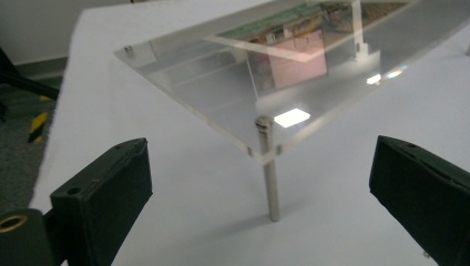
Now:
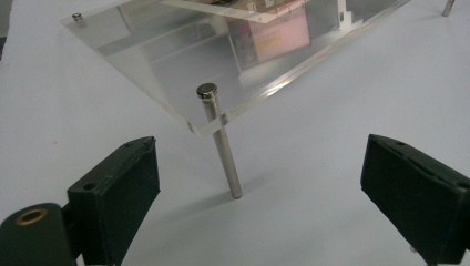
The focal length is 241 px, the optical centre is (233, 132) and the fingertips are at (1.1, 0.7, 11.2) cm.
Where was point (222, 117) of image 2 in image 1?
[277, 147]
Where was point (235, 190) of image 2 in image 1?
[274, 213]
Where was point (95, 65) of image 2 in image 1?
[143, 91]
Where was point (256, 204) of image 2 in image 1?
[294, 228]
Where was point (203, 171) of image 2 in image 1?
[243, 193]
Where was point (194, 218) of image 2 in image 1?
[235, 238]
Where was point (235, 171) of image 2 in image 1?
[276, 195]
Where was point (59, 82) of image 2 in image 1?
[111, 106]
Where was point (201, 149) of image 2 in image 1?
[240, 172]
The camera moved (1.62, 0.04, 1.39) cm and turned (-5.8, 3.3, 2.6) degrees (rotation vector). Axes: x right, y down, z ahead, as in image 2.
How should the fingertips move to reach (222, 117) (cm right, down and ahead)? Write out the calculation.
Match in image 1: (277, 147)
Lens distortion: small
Corrected for the turn = (277, 147) rotated by (5.8, -3.3, -2.6) degrees = (263, 121)
Disparity in x = 263 - 222 = 41 px
Pixels from centre = 263 - 233 = 30 px
Depth = (focal length * move right - pixels from centre * move ahead) / disparity = (241 * 1.62 - 30 * 1.39) / 41 = (390.42 - 41.7) / 41 = 348.72 / 41 = 8.5 cm
Right of the camera = (x - centre x) * depth / focal length = (222 - 233) * 8.5 / 241 = -0.4 cm
Down from the camera = (y - centre y) * depth / focal length = (117 - 132) * 8.5 / 241 = -0.5 cm
Offset = (right, down, depth) - fingertips = (-0.4, -0.5, 8.5) - (1.1, 0.7, 11.2) = (-1.5, -1.2, -2.7) cm
Between the fingers? no
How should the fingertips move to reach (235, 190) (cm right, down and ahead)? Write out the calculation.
Match in image 1: (274, 213)
Lens distortion: small
Corrected for the turn = (274, 213) rotated by (5.8, -3.3, -2.6) degrees = (262, 185)
Disparity in x = 262 - 235 = 27 px
Pixels from centre = 262 - 233 = 29 px
Depth = (focal length * move right - pixels from centre * move ahead) / disparity = (241 * 1.62 - 29 * 1.39) / 27 = (390.42 - 40.31) / 27 = 350.11 / 27 = 13.0 cm
Right of the camera = (x - centre x) * depth / focal length = (235 - 233) * 13.0 / 241 = 0.1 cm
Down from the camera = (y - centre y) * depth / focal length = (190 - 132) * 13.0 / 241 = 3.1 cm
Offset = (right, down, depth) - fingertips = (0.1, 3.1, 13.0) - (1.1, 0.7, 11.2) = (-1.0, 2.4, 1.8) cm
Between the fingers? no
